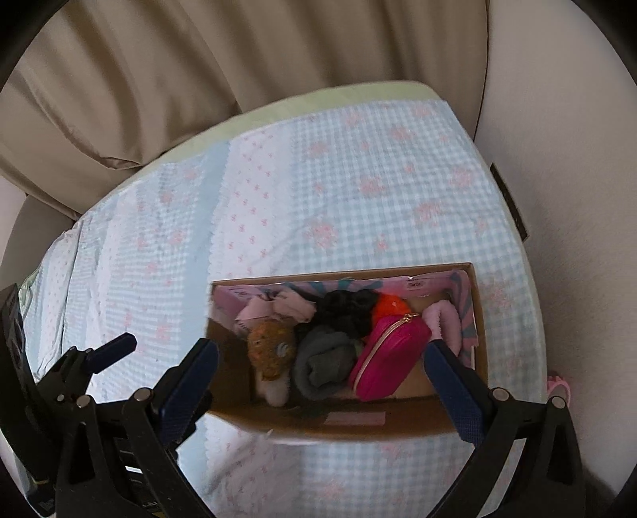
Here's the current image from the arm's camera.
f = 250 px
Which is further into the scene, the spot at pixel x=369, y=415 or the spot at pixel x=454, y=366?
I think the spot at pixel x=369, y=415.
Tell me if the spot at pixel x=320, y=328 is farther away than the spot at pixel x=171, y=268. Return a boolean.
False
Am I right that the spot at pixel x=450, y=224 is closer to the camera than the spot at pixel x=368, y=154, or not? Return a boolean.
True
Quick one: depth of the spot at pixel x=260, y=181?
About 465 mm from the camera.
